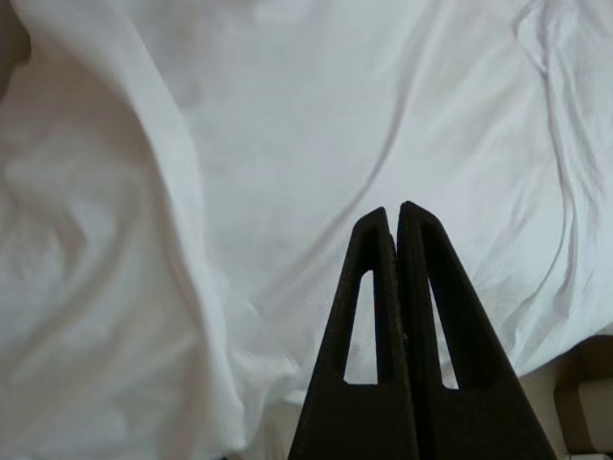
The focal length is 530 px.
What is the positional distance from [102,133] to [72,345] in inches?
7.09

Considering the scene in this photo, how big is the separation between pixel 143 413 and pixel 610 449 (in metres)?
1.68

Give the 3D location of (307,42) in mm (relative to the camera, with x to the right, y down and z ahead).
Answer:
(2, -176, 505)

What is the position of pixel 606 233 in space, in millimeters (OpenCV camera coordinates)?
(524, 6, 878)

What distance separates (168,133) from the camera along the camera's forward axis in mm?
415

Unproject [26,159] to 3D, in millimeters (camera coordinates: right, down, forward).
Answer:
(-210, -53, 418)

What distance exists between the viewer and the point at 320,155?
48.4 cm

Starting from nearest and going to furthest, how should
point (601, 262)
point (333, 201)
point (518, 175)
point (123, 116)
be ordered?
point (123, 116), point (333, 201), point (518, 175), point (601, 262)

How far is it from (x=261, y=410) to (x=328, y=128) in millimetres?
303

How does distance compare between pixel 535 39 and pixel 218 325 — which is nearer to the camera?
pixel 218 325

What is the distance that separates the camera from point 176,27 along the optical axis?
0.46m

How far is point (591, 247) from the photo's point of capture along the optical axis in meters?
0.86

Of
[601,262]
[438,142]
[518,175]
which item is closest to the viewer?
[438,142]

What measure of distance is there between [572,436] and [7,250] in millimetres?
1866

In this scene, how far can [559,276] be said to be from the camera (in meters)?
0.83

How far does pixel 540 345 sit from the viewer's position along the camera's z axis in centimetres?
83.7

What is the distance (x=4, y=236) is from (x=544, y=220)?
687 millimetres

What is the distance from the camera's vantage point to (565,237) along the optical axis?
32.56 inches

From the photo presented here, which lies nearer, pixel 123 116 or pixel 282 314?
pixel 123 116

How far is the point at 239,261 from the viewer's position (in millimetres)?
474

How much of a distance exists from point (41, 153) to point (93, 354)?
17.2cm

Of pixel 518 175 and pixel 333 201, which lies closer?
pixel 333 201

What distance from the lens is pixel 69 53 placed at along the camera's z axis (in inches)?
17.10
